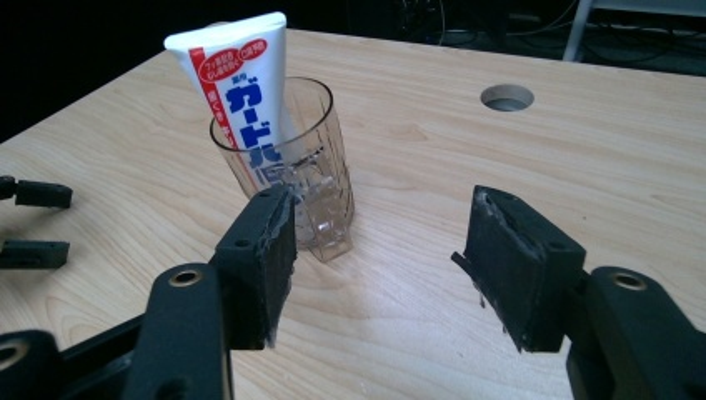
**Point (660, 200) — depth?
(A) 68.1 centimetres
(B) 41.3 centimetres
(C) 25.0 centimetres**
(C) 25.0 centimetres

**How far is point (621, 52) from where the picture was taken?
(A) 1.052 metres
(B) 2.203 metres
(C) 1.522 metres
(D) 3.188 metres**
(C) 1.522 metres

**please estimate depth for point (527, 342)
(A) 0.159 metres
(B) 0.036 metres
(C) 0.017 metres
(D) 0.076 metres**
(D) 0.076 metres

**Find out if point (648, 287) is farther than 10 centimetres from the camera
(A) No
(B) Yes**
(A) No

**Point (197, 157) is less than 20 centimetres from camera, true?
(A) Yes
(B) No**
(B) No

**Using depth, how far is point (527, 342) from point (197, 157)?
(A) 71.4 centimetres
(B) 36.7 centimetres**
(B) 36.7 centimetres

